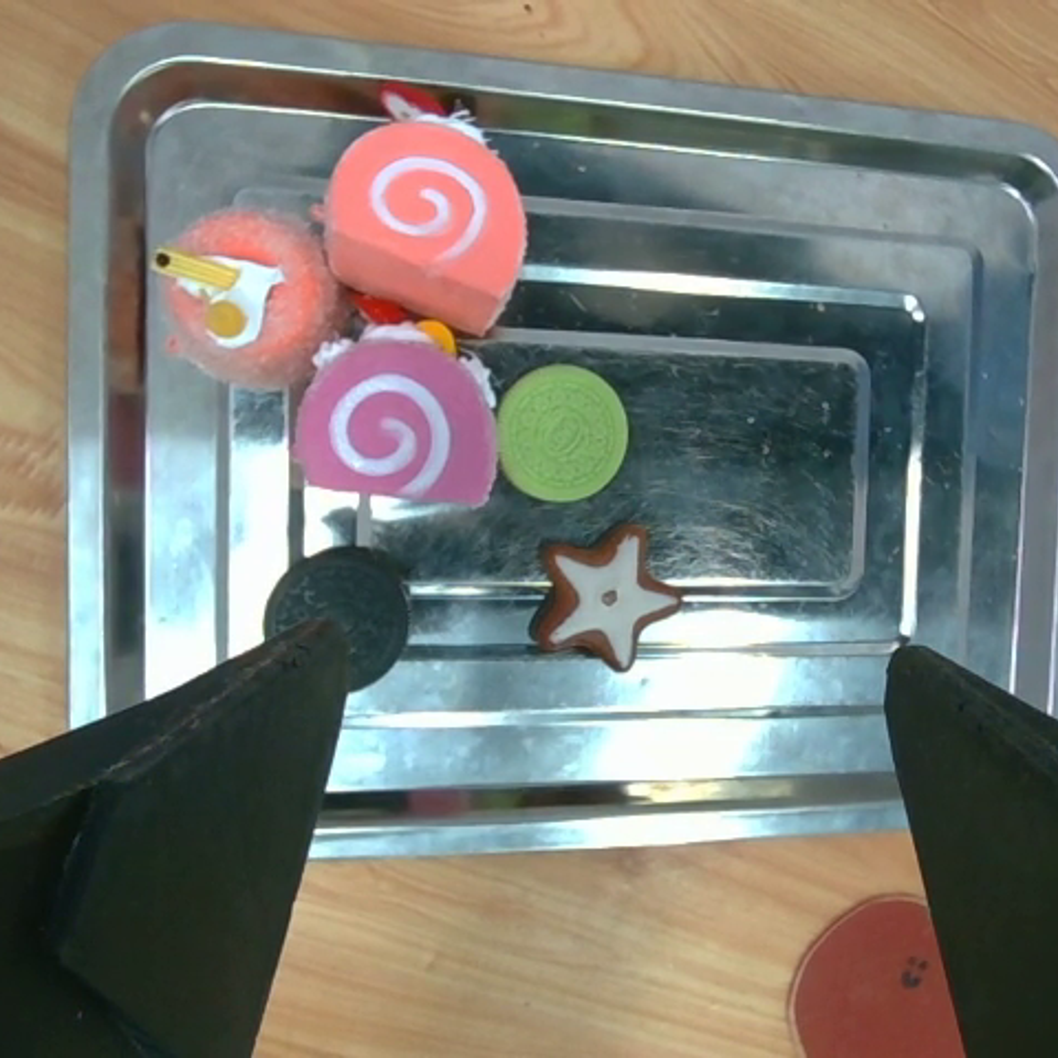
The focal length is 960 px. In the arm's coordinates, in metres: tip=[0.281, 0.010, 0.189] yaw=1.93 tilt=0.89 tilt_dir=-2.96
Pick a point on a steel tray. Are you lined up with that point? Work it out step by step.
Steel tray: at (812, 265)
Where the gripper would land if it went straight down: (509, 592)
Error right in the picture ~ 0.105 m
Error up in the picture ~ 0.118 m
Picture right, in the arm's axes = (cos(yaw), sin(yaw)) = (cos(1.93), sin(1.93)) = (-0.352, 0.936)
Picture up, in the arm's axes = (-sin(yaw), cos(yaw)) = (-0.936, -0.352)
Move = error right * picture right + error up * picture up = 0.105 * (-0.352, 0.936) + 0.118 * (-0.936, -0.352) = (-0.147, 0.057) m
Target = tip + move = (0.281, 0.010) + (-0.147, 0.057) = (0.134, 0.067) m
Distance to move = sqrt((-0.147)**2 + 0.057**2) = 0.158 m
Lined up (within 0.02 m)? 0.158 >= 0.02, so no
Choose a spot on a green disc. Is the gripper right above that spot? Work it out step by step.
Green disc: at (558, 413)
Where the gripper would land if it went straight down: (509, 592)
Error right in the picture ~ 0.014 m
Error up in the picture ~ 0.060 m
Picture right, in the arm's axes = (cos(yaw), sin(yaw)) = (cos(1.93), sin(1.93)) = (-0.352, 0.936)
Picture up, in the arm's axes = (-sin(yaw), cos(yaw)) = (-0.936, -0.352)
Move = error right * picture right + error up * picture up = 0.014 * (-0.352, 0.936) + 0.060 * (-0.936, -0.352) = (-0.061, -0.008) m
Target = tip + move = (0.281, 0.010) + (-0.061, -0.008) = (0.220, 0.002) m
Distance to move = sqrt((-0.061)**2 + (-0.008)**2) = 0.062 m
Lined up (within 0.02 m)? 0.062 >= 0.02, so no
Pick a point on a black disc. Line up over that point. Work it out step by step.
Black disc: at (344, 585)
Where the gripper would land if it went straight down: (509, 592)
Error right in the picture ~ -0.052 m
Error up in the picture ~ 0.003 m
Picture right, in the arm's axes = (cos(yaw), sin(yaw)) = (cos(1.93), sin(1.93)) = (-0.352, 0.936)
Picture up, in the arm's axes = (-sin(yaw), cos(yaw)) = (-0.936, -0.352)
Move = error right * picture right + error up * picture up = -0.052 * (-0.352, 0.936) + 0.003 * (-0.936, -0.352) = (0.015, -0.050) m
Target = tip + move = (0.281, 0.010) + (0.015, -0.050) = (0.296, -0.040) m
Distance to move = sqrt(0.015**2 + (-0.050)**2) = 0.052 m
Lined up to begin with (within 0.02 m)? 0.052 >= 0.02, so no
